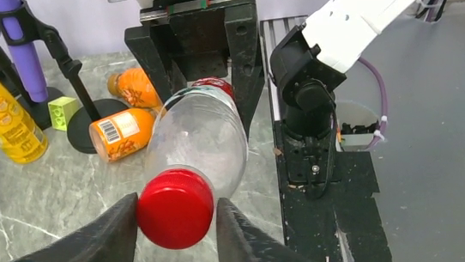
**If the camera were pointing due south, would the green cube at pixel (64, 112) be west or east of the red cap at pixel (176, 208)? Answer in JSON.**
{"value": "east"}

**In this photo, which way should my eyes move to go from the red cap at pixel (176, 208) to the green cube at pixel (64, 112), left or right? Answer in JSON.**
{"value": "left"}

